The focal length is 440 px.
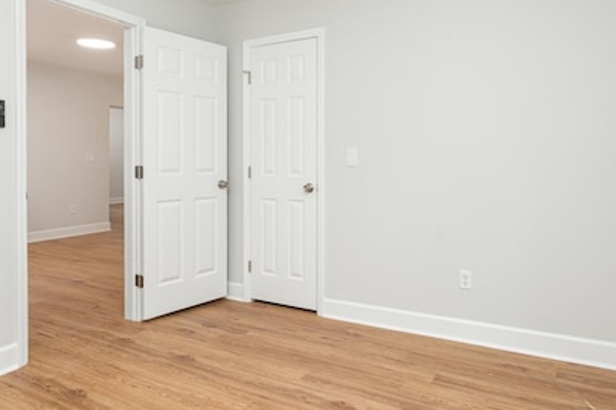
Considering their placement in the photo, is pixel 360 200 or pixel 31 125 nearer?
pixel 360 200

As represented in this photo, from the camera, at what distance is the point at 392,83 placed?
3105mm

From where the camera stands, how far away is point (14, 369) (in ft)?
8.33

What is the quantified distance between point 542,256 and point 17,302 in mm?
3074

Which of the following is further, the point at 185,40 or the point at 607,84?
the point at 185,40

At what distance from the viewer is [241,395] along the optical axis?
228 centimetres

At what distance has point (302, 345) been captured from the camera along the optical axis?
2.93m

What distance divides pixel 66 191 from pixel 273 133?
4888 millimetres

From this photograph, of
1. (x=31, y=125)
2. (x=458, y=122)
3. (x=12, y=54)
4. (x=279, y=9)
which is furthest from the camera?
(x=31, y=125)

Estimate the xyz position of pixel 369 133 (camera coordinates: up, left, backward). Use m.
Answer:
(0.53, -0.45, -3.22)

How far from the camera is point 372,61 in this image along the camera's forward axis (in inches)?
125

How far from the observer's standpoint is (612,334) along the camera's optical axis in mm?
2570

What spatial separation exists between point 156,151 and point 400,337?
2.17m

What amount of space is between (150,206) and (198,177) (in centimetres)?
50

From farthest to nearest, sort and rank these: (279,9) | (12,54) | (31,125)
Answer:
(31,125), (279,9), (12,54)

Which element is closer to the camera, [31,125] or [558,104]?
[558,104]

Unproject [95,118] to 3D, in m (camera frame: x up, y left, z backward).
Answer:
(1.47, 3.56, -7.34)

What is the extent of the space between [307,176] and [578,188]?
1836 mm

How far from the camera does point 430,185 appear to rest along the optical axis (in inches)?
119

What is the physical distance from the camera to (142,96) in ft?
10.3

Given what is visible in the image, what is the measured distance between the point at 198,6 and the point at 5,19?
5.52 feet

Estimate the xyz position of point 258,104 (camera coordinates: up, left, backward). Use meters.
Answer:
(0.86, 0.42, -3.69)

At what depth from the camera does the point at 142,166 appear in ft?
10.5
